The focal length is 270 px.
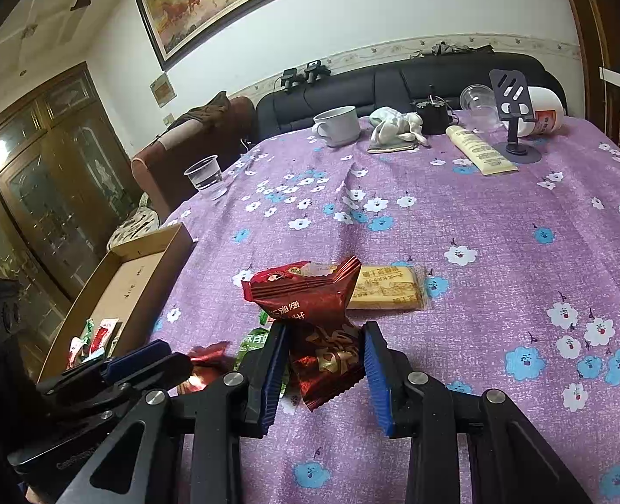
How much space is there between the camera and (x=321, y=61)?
1.401 metres

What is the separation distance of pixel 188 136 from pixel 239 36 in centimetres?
91.2

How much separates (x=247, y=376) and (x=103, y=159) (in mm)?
3581

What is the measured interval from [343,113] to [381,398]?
0.483 metres

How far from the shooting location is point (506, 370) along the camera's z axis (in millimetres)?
114

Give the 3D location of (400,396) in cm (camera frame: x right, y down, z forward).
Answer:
(2.7, 4.5, 7.0)

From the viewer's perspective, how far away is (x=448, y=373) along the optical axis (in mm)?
132

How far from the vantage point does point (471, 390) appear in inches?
4.61

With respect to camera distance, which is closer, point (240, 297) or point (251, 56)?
point (240, 297)

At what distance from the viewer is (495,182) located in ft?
0.803

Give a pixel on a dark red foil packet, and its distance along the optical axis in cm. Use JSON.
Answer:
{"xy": [316, 330], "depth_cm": 11.1}

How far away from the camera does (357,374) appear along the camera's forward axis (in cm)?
11.3

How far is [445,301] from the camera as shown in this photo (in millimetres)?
172

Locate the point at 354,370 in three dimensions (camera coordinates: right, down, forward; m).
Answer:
(0.020, 0.053, 0.110)

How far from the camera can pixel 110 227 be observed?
2.549 m

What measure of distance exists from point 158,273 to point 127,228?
244.7 centimetres

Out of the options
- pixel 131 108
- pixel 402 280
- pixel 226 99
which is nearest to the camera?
pixel 402 280

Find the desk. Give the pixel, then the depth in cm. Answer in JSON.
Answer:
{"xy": [489, 238], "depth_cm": 19.4}

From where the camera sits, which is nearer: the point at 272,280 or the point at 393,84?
the point at 272,280
